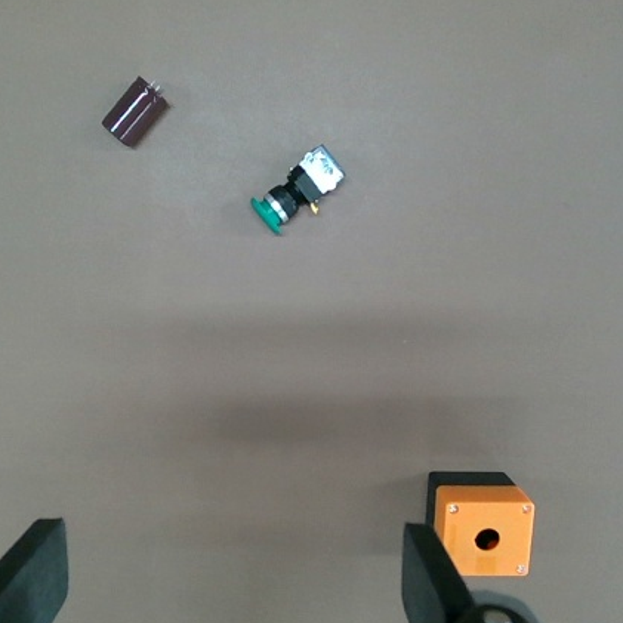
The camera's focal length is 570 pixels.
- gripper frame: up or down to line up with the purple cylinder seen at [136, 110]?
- Up
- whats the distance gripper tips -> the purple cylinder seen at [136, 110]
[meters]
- Approximately 0.404 m
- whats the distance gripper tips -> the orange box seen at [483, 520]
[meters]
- Approximately 0.402 m
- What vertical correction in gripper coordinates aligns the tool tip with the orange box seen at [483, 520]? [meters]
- Down by 0.148 m
